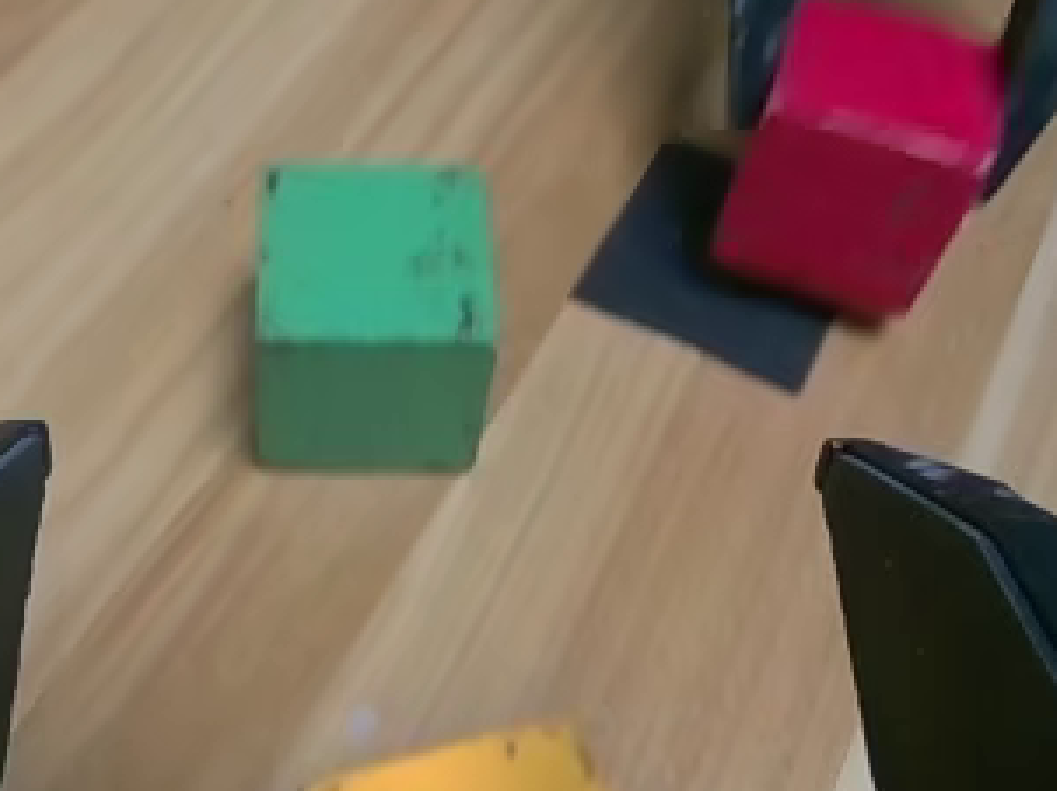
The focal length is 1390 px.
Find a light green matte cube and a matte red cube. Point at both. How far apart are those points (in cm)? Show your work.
Light green matte cube: pixel (372, 306), depth ≈ 22.0 cm
Matte red cube: pixel (873, 155), depth ≈ 23.8 cm
Gap in the image plane ≈ 9.1 cm
Depth gap = 23.8 − 22.0 = 1.8 cm
Distance = √(gap in the image plane² + depth gap²) = √(9.1² + 1.8²) = 9.3 cm
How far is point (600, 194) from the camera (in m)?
0.290
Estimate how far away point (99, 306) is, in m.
0.268
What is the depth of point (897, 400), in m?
0.262
